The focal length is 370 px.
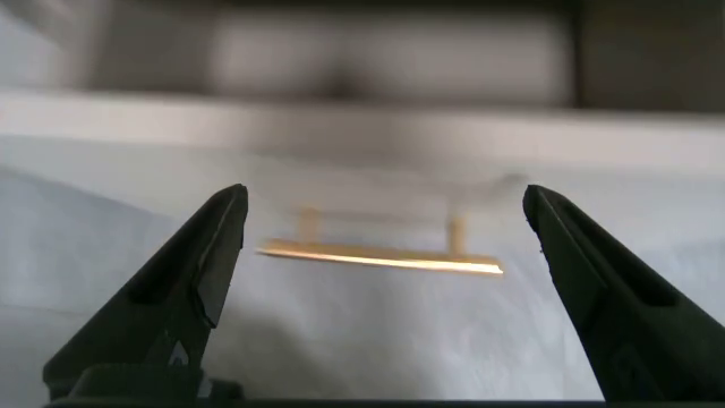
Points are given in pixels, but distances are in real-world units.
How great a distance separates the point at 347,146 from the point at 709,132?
114 mm

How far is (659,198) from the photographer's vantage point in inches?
5.46

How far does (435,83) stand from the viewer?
0.309m

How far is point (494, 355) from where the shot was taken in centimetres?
26.1

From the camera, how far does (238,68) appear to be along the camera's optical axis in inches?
12.78

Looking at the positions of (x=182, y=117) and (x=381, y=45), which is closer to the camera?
(x=182, y=117)

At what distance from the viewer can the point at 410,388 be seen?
0.860 feet

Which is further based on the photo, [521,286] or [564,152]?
[521,286]

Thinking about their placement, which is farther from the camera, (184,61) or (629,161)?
(184,61)

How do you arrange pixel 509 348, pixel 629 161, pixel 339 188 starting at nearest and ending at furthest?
pixel 629 161 < pixel 339 188 < pixel 509 348

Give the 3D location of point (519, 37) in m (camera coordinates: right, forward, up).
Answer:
(0.133, 0.306, 0.136)

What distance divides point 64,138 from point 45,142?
12 mm

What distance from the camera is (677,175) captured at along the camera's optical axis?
11.6 centimetres

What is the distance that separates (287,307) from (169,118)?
0.184m

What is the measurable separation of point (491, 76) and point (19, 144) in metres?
0.301

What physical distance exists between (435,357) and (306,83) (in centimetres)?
24.1

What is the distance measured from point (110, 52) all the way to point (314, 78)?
153 mm

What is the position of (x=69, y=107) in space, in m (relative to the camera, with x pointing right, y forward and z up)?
(-0.106, 0.135, 0.035)

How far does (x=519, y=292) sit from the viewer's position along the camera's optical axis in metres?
0.266

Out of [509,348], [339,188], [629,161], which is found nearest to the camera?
[629,161]

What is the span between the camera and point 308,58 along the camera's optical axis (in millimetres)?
320

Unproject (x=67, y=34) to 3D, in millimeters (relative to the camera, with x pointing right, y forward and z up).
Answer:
(-137, 173, 78)

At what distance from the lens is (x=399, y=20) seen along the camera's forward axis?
31.7cm
